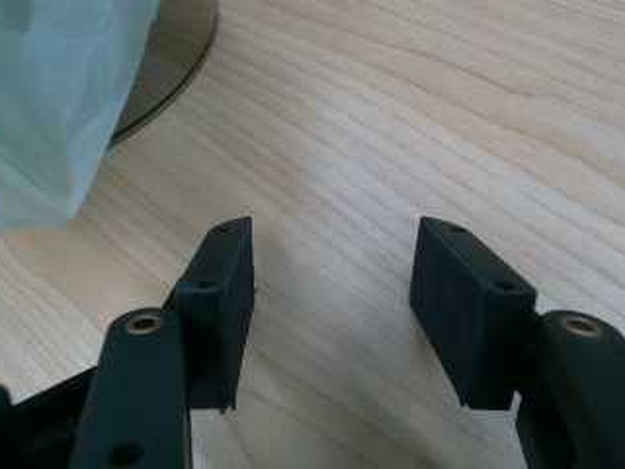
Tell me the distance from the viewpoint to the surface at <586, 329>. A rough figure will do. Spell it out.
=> three inches
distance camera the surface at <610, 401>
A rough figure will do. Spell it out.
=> two inches
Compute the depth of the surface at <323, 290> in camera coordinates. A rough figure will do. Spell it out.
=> four inches
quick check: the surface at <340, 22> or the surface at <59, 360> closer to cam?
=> the surface at <59, 360>
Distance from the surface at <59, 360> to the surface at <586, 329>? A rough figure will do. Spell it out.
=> five inches
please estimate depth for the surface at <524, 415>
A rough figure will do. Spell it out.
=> three inches
